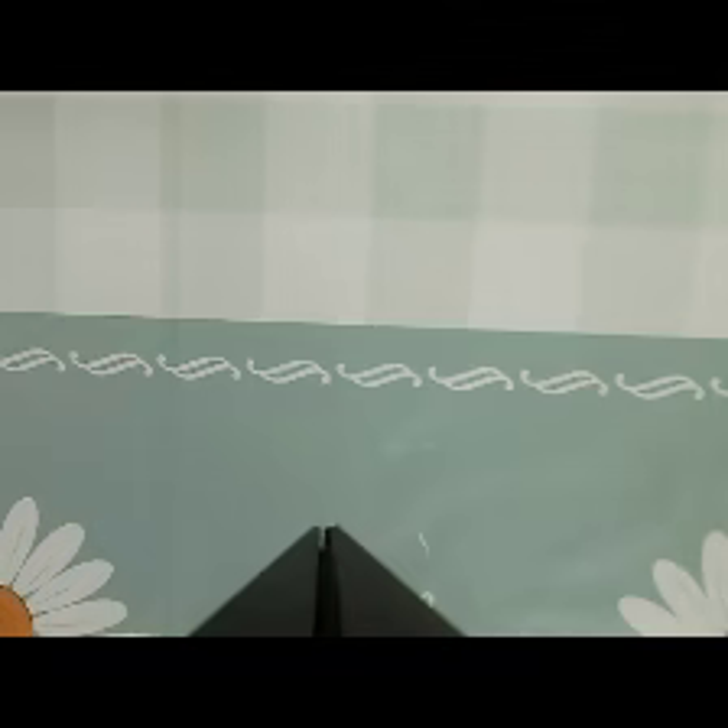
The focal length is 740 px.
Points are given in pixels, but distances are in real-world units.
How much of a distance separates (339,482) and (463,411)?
5.9 cm

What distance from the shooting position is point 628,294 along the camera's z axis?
0.950ft

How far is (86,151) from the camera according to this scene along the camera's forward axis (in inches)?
11.49

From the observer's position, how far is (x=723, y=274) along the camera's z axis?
0.937 ft

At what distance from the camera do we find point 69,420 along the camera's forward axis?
12.36 inches

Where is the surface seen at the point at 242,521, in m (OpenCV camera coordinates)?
(-0.032, 0.050, 0.317)

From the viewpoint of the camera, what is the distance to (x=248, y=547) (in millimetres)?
320

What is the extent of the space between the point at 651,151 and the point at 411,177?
3.51 inches

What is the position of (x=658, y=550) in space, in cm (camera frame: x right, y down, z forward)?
(14.1, 6.0, 30.7)

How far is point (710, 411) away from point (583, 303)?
6.6 cm

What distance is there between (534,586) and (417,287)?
13.5 cm

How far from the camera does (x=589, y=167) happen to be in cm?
28.2

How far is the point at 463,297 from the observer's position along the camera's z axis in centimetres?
29.4

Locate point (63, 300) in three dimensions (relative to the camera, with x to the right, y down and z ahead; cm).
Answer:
(-10.3, -4.2, 30.3)

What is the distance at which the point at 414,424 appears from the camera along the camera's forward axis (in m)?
0.303

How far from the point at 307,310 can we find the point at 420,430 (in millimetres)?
67

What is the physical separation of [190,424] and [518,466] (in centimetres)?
13.7

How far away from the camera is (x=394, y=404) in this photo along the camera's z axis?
11.90 inches
